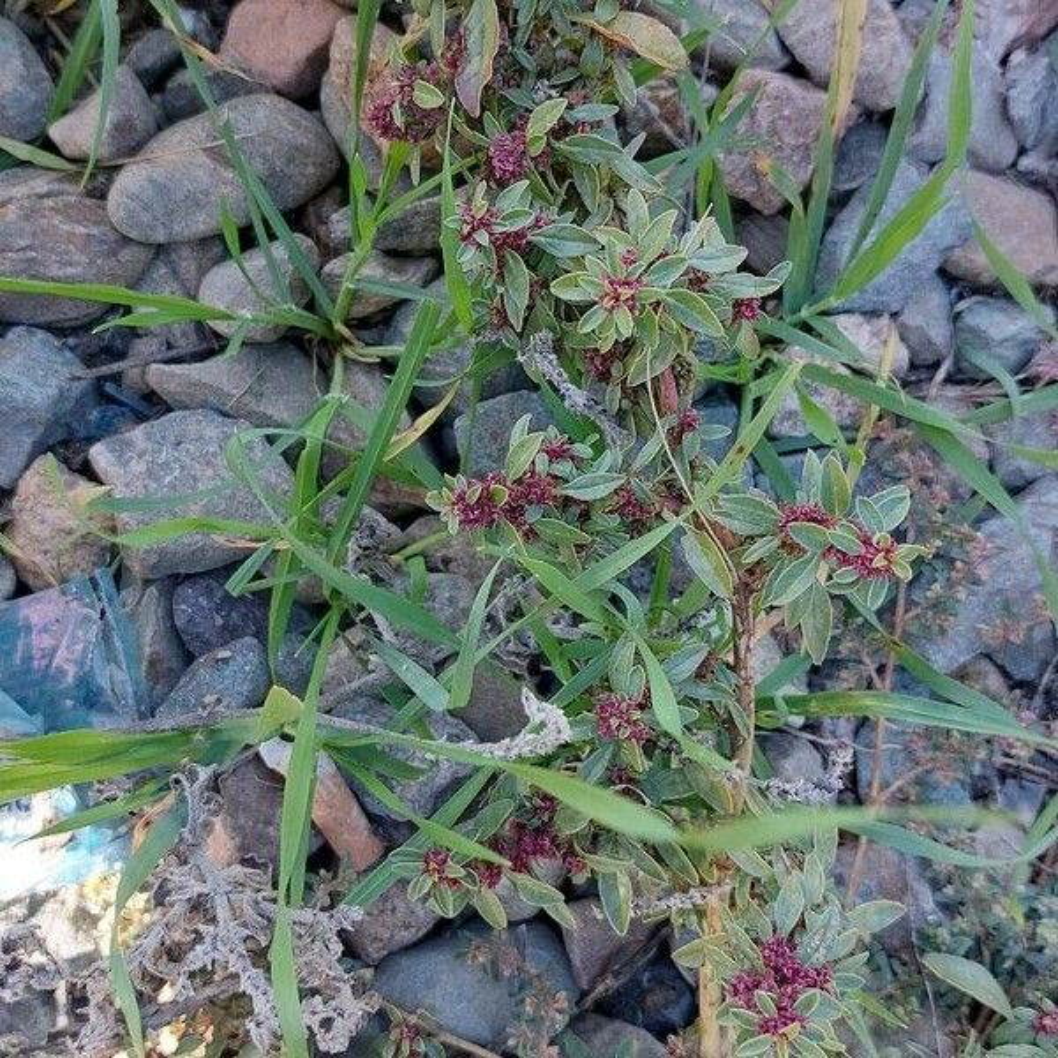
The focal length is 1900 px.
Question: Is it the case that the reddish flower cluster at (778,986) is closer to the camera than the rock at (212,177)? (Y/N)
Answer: Y

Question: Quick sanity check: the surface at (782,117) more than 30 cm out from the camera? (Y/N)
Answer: Y

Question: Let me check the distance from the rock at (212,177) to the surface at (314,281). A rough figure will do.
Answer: I'd say 5 cm.

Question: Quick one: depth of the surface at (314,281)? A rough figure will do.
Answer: Close to 53 cm.

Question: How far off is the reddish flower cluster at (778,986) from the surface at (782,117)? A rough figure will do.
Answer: About 25 cm, straight-line.

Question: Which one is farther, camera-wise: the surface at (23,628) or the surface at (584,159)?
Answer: My answer is the surface at (23,628).

